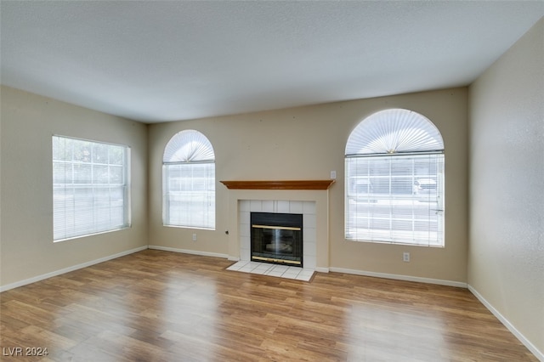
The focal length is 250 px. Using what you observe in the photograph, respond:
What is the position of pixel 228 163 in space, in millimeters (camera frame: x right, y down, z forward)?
(-776, -309, 4500)

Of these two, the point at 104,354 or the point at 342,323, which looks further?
the point at 342,323

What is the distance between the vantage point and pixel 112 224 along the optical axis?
454 cm

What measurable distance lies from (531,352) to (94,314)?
385 centimetres

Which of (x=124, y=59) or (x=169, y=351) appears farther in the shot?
(x=124, y=59)

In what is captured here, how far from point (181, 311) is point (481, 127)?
3.80m

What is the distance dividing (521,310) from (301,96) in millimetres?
3121

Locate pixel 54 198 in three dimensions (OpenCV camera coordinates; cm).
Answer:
(-313, 25, 365)

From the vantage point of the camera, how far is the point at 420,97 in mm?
3348

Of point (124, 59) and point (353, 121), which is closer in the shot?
point (124, 59)

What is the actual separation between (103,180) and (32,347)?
286 cm

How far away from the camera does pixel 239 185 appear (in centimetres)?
425

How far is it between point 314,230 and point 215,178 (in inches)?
78.6

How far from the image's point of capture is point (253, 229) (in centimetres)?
430

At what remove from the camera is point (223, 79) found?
2.91 m

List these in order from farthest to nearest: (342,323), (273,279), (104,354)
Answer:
(273,279)
(342,323)
(104,354)

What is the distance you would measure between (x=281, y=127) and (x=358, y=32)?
7.21ft

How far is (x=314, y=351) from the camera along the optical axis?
6.56ft

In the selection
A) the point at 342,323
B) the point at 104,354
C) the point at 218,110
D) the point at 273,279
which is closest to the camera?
the point at 104,354

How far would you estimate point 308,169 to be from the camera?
3.94m

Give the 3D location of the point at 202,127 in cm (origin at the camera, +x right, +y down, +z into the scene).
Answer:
(-128, -98, 469)

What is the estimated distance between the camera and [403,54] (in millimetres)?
2340

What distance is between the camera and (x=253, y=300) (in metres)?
2.87
